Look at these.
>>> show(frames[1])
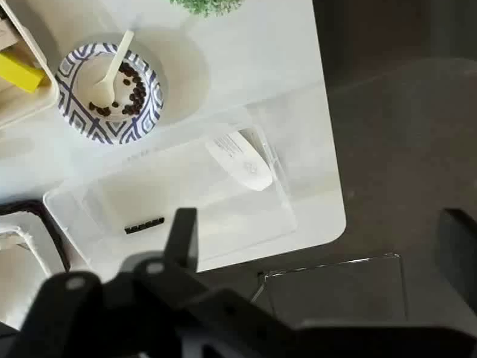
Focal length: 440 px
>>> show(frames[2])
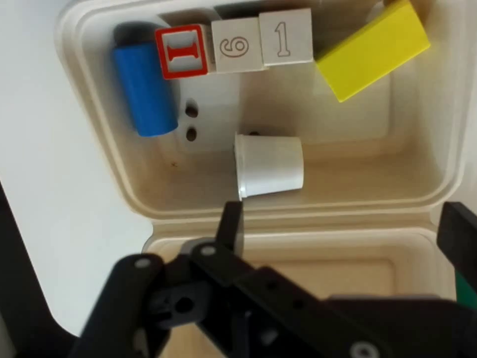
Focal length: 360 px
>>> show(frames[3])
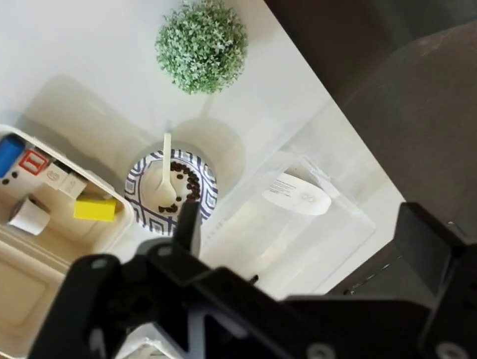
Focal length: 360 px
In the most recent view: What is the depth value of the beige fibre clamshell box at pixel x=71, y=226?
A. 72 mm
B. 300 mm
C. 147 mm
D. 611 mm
D. 611 mm
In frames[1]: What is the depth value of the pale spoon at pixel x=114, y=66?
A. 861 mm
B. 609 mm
B. 609 mm
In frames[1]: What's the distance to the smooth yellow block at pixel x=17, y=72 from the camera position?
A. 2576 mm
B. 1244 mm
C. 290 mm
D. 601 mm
D. 601 mm
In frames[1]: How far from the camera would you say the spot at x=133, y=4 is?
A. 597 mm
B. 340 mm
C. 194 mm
A. 597 mm
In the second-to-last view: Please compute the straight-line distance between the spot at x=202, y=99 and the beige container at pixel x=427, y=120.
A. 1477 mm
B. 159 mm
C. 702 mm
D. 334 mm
B. 159 mm
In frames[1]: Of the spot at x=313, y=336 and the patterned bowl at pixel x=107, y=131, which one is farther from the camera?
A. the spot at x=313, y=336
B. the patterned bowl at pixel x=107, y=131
B. the patterned bowl at pixel x=107, y=131
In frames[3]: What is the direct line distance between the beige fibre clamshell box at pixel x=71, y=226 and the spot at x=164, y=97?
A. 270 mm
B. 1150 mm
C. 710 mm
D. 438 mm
A. 270 mm
